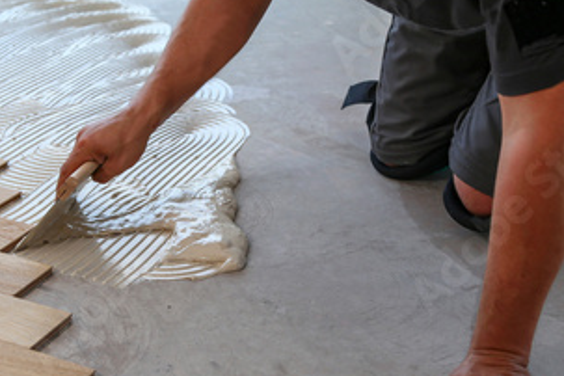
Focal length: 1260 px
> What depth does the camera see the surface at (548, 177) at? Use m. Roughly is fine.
1.63 meters
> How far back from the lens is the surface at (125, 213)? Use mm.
2236 millimeters
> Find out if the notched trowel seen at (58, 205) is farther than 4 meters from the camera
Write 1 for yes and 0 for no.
0
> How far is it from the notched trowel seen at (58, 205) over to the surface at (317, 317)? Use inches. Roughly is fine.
18 inches
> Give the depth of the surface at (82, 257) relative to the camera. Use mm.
2100 millimeters
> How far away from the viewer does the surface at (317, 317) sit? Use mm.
1941 millimeters
